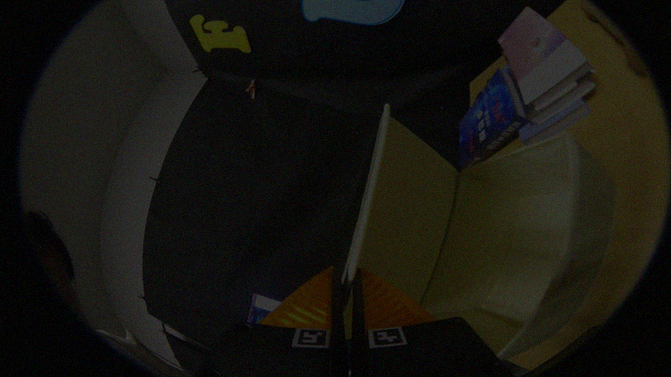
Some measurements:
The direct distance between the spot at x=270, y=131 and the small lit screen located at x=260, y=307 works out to nine hundred thirty-five millimetres.
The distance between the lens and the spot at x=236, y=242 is nine hundred forty-two millimetres.
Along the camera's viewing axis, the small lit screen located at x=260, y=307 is seven hundred eighty-six millimetres out.
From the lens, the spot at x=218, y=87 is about one thousand one hundred twenty millimetres away.
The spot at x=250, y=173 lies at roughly one thousand seven millimetres from the camera.
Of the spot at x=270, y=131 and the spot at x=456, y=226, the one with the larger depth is the spot at x=270, y=131.
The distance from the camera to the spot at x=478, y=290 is two hundred ninety-one millimetres.
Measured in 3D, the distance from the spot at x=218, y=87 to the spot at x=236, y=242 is one thousand forty-four millimetres.
